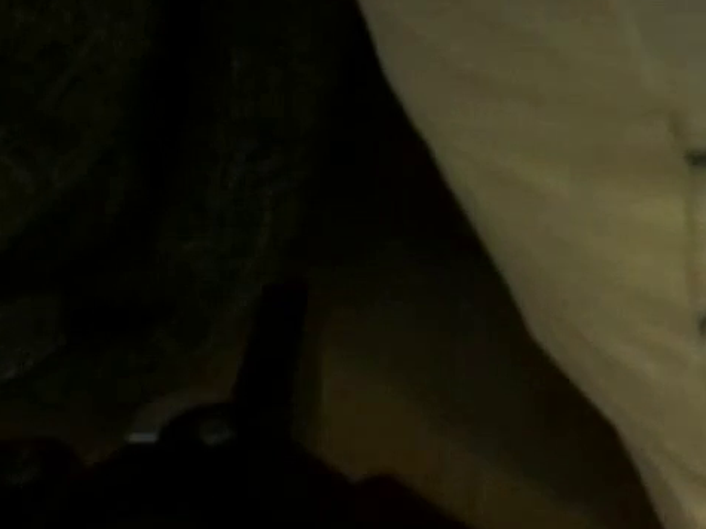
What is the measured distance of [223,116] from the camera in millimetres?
336

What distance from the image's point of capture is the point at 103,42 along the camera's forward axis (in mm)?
290

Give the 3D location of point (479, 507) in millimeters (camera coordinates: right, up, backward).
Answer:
(45, -85, -390)

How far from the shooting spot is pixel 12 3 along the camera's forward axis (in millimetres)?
276

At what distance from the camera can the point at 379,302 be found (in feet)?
1.395

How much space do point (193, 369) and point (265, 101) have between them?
12.1 centimetres

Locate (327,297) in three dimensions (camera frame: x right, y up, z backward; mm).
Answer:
(-9, -13, -428)

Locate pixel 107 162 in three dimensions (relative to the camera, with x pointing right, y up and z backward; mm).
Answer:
(-68, 29, -308)

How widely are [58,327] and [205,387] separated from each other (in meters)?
0.108

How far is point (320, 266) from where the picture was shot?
429mm

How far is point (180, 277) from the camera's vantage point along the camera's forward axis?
0.363 metres

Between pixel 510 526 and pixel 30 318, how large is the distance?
0.590ft

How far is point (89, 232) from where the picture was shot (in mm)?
325

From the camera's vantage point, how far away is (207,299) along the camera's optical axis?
0.375m

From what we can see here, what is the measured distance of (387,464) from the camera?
0.399 m
